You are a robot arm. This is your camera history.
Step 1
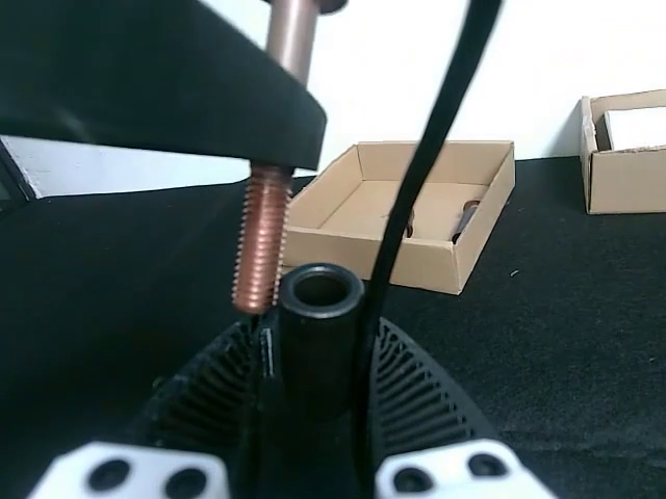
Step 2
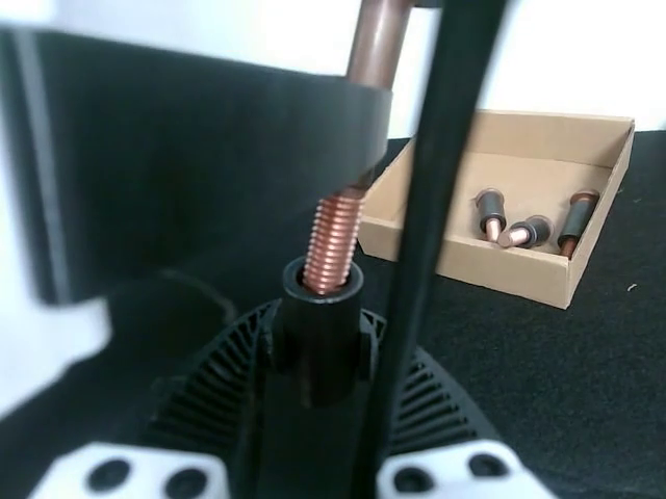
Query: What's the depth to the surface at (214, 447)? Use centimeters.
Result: Approximately 8.3 cm
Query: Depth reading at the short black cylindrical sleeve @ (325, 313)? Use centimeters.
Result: Approximately 10.7 cm
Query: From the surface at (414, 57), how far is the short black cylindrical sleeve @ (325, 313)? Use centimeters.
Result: Approximately 38.4 cm
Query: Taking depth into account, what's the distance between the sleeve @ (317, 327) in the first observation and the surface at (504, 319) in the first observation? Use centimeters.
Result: Approximately 22.4 cm
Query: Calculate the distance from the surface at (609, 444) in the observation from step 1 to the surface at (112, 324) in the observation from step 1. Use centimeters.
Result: Approximately 33.4 cm
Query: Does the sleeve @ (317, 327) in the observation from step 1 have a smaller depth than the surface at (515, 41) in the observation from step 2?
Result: Yep
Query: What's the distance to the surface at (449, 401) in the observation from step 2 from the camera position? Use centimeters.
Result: Approximately 9.1 cm
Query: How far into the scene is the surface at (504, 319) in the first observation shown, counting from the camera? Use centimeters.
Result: Approximately 29.5 cm
